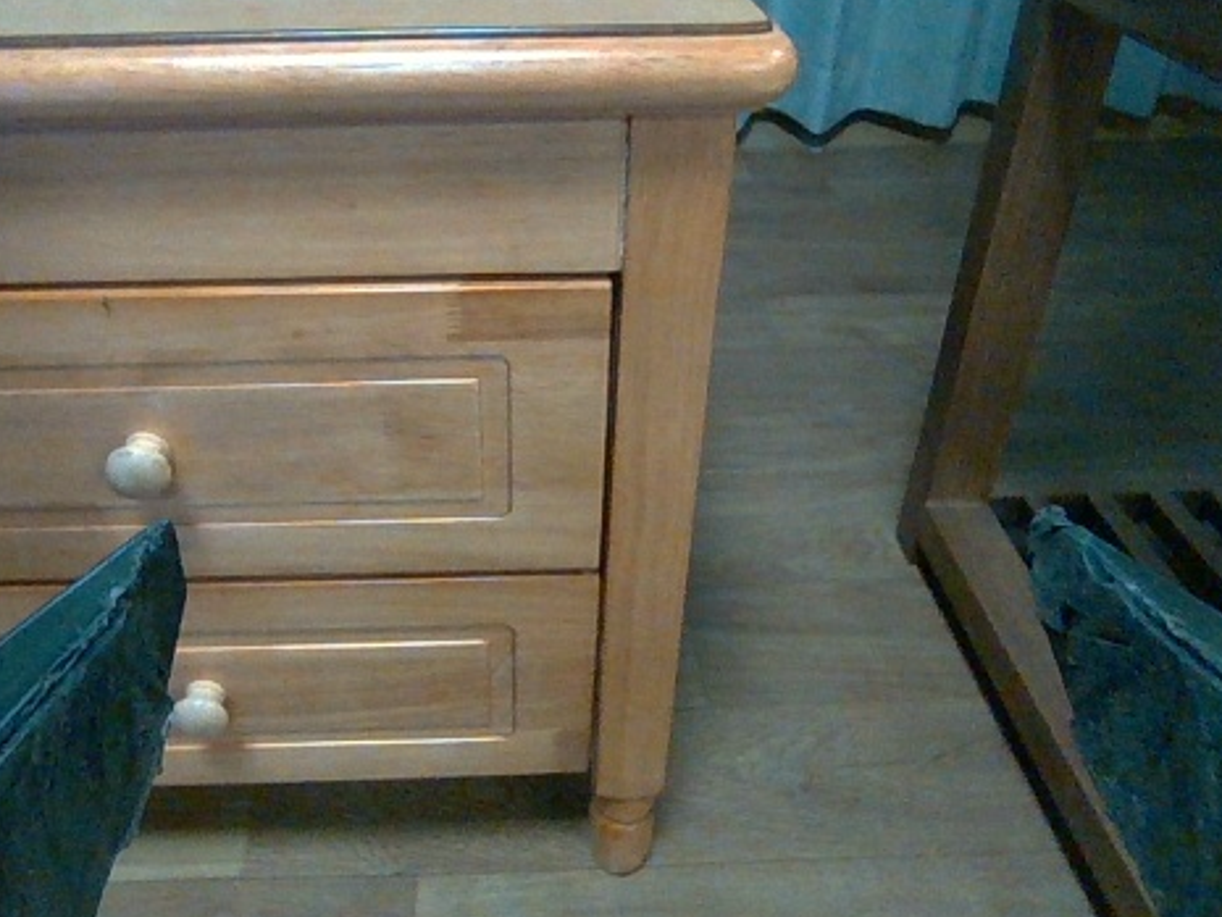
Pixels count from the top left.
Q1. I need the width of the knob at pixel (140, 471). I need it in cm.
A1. Approximately 2.4 centimeters.

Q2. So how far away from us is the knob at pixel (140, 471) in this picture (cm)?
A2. It's 39.9 centimeters away.

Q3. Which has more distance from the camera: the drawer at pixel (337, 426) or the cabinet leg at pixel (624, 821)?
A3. Looks like the cabinet leg.

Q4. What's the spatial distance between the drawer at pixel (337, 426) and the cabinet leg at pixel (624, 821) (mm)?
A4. My estimate is 309 millimeters.

